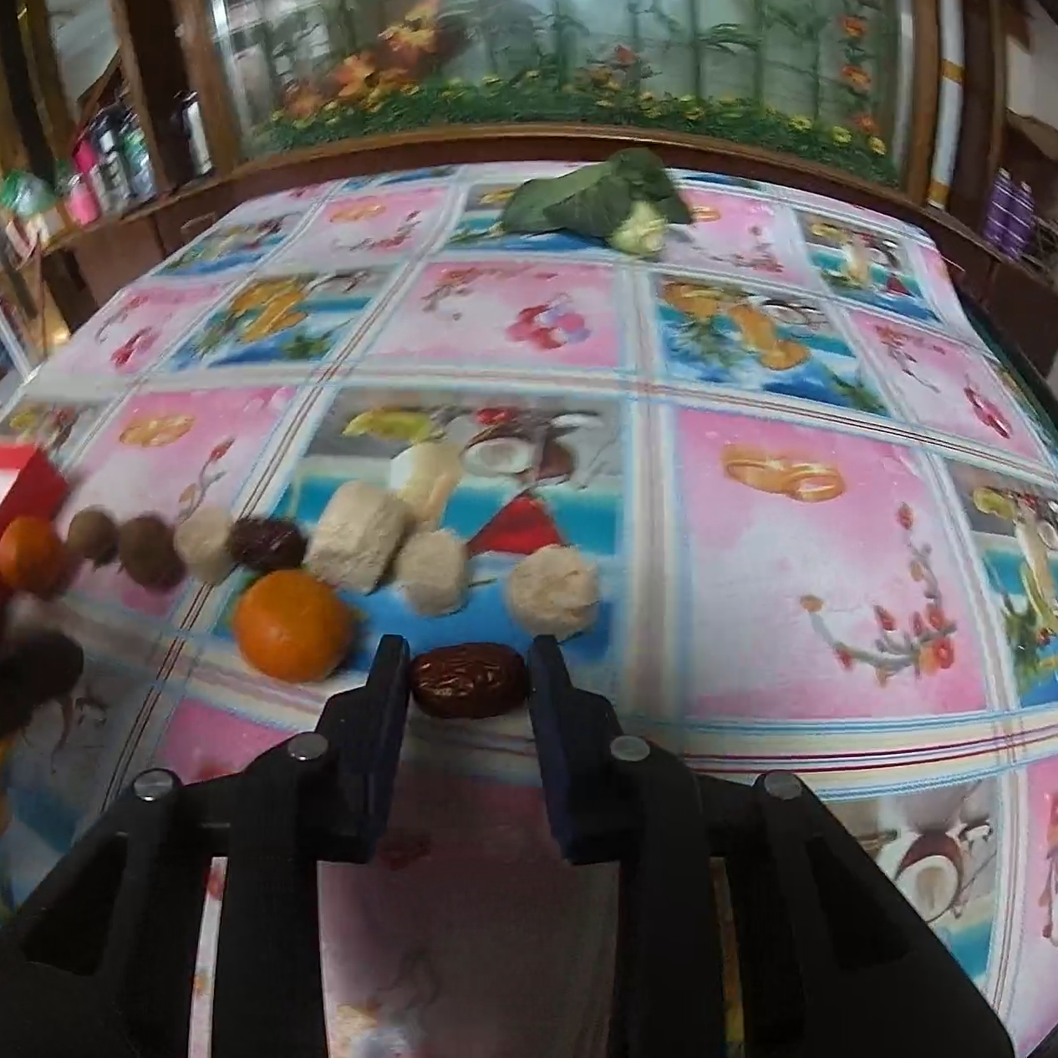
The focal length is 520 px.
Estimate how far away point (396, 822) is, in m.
0.109
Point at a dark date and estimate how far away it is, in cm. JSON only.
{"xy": [468, 679], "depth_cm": 11.3}
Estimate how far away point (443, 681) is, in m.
0.114
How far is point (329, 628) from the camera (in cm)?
12.9
